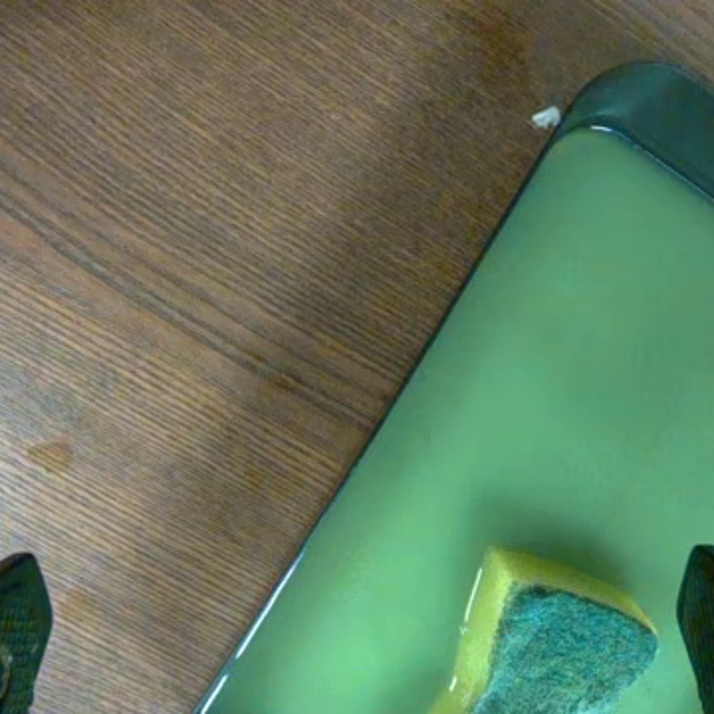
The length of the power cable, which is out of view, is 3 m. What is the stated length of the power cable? 3 m
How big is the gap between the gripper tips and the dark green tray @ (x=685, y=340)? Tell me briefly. About 17.4cm straight-line.
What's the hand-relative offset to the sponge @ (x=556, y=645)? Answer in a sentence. I'd say 5.9cm right, 9.5cm down and 6.8cm forward.
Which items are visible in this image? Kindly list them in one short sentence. The image shows a sponge, a green tray, a wood-grain surface, a small white fragment and two dark gripper tips.
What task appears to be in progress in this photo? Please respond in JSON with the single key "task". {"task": "positioning a gripper around a sponge, possibly to pick it up"}
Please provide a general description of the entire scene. A green tray with a darker rim rests at an angle on a brown wood-grain surface, and a yellow sponge with a green scouring side lies on it. The dark tips of a gripper are visible at the lower left and lower right edges. A small white fragment lies beside the upper corner of the tray.
